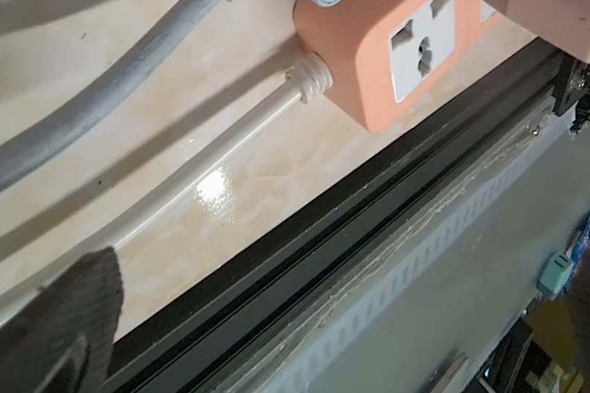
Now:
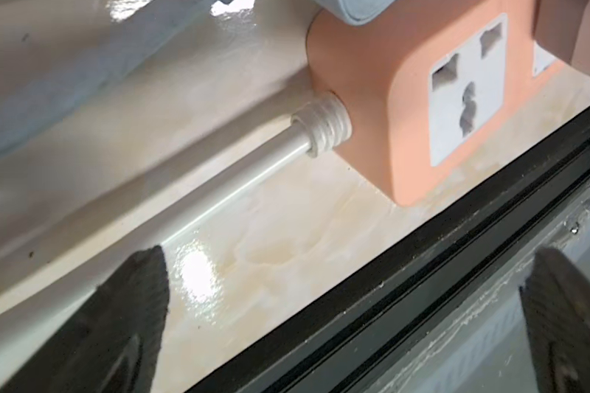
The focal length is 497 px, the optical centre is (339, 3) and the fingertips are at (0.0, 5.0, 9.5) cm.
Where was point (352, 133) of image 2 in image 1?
[332, 83]
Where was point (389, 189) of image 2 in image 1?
[363, 121]
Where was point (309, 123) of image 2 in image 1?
[299, 79]
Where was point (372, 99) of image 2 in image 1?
[345, 60]
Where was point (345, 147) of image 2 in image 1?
[328, 92]
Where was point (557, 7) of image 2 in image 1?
out of view
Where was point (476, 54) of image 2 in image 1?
[428, 16]
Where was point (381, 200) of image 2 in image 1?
[358, 128]
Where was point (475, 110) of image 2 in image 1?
[431, 56]
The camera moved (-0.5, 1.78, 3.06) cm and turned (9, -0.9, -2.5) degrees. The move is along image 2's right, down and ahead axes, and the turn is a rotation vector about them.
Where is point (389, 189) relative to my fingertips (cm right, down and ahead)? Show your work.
Match in image 1: (363, 121)
Lens distortion: small
Corrected for the turn = (363, 121) rotated by (-9, 0.9, 2.5) degrees = (365, 209)
Parallax in x = 365 - 389 = -24 px
Pixels from centre = 365 - 339 = 26 px
Depth = (focal length * move right - pixels from centre * move ahead) / parallax = (497 * (-0.5) - 26 * 3.06) / (-24) = (-248.5 - 79.56) / (-24) = -328.06 / (-24) = 13.7 cm
Right of the camera ≈ 1.4 cm
Down from the camera ≈ 4.8 cm
From the fingertips = (right, down, depth) - fingertips = (1.4, 4.8, 13.7) - (0.0, 5.0, 9.5) = (1.4, -0.2, 4.2) cm
Between the fingers? no
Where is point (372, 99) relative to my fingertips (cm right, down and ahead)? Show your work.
Match in image 1: (345, 60)
Lens distortion: small
Corrected for the turn = (345, 60) rotated by (-9, 0.9, 2.5) degrees = (349, 142)
Parallax in y = 142 - 99 = 43 px
Pixels from centre = 142 - 3 = 139 px
Depth = (focal length * move down - pixels from centre * move ahead) / parallax = (497 * 1.78 - 139 * 3.06) / 43 = (884.66 - 425.34) / 43 = 459.32 / 43 = 10.7 cm
Right of the camera ≈ 0.7 cm
Down from the camera ≈ 1.9 cm
From the fingertips = (right, down, depth) - fingertips = (0.7, 1.9, 10.7) - (0.0, 5.0, 9.5) = (0.7, -3.1, 1.2) cm
Between the fingers? no
